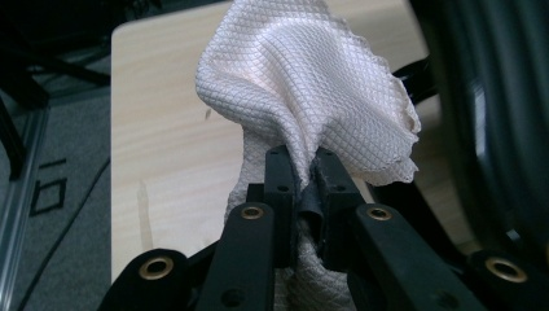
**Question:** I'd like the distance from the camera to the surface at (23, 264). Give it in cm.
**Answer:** 85.2 cm

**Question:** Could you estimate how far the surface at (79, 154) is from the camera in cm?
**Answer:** 105.6 cm

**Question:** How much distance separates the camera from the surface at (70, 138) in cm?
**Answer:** 110.0 cm

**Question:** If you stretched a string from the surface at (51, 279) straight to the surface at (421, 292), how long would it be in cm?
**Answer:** 109.4 cm

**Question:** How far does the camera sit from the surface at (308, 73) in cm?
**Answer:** 11.3 cm

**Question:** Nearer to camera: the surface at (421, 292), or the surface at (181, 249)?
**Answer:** The surface at (421, 292)

